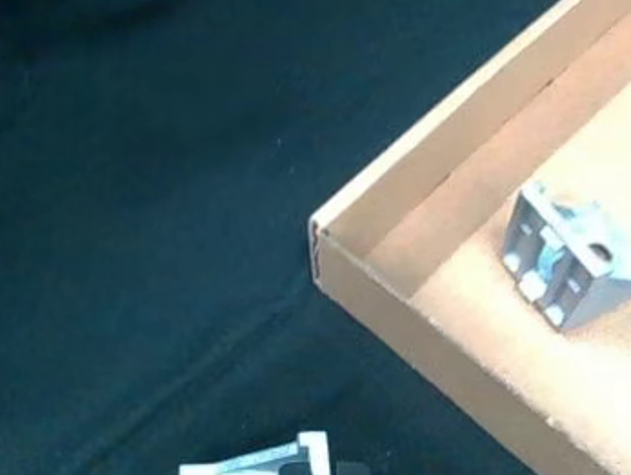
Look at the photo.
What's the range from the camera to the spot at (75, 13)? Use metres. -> 0.319m
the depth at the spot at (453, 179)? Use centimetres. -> 26.9cm
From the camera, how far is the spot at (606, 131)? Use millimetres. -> 281mm
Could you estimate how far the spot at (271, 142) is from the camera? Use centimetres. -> 28.1cm
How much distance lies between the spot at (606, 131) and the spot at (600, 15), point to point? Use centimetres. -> 4.9cm
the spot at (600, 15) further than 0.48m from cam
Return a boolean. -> false
